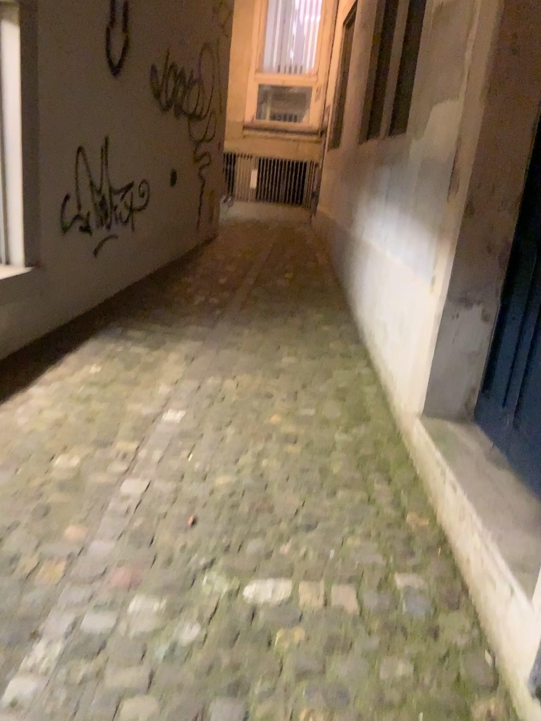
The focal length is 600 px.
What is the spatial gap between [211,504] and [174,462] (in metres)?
0.29

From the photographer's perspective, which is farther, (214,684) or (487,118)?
(487,118)

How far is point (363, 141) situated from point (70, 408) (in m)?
3.11

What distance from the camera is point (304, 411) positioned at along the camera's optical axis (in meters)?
2.73

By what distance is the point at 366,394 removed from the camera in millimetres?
2965

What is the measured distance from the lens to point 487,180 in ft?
6.88

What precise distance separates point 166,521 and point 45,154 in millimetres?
1989

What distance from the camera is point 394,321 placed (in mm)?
2820

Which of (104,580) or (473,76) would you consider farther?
(473,76)

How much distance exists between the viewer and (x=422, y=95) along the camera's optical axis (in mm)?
2689

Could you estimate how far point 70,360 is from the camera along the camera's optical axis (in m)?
2.96

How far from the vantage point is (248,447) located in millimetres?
2389

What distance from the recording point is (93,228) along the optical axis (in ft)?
11.6

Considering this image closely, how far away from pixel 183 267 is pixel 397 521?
132 inches

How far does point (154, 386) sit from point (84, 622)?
1404 millimetres

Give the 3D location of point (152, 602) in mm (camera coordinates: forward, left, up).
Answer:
(1600, 315, -671)

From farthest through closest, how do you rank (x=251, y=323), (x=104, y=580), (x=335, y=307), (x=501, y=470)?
(x=335, y=307) > (x=251, y=323) > (x=501, y=470) > (x=104, y=580)

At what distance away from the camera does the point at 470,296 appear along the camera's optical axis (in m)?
2.20

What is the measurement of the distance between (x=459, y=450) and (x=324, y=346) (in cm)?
150

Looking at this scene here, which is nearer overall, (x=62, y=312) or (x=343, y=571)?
(x=343, y=571)

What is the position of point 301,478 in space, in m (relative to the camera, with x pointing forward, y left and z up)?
(2.21, -0.12, -0.47)

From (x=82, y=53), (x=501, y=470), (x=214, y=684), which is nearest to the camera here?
(x=214, y=684)

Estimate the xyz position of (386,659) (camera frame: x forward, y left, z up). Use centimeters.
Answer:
(149, -29, -77)
